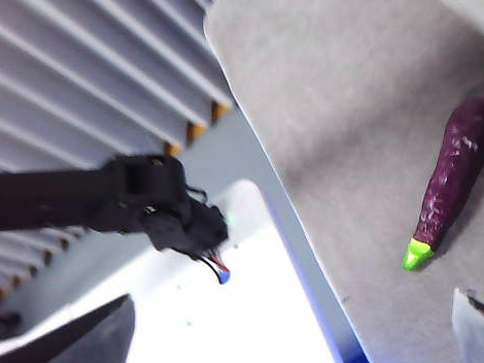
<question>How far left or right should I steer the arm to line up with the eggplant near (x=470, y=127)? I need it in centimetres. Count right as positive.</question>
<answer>15.1</answer>
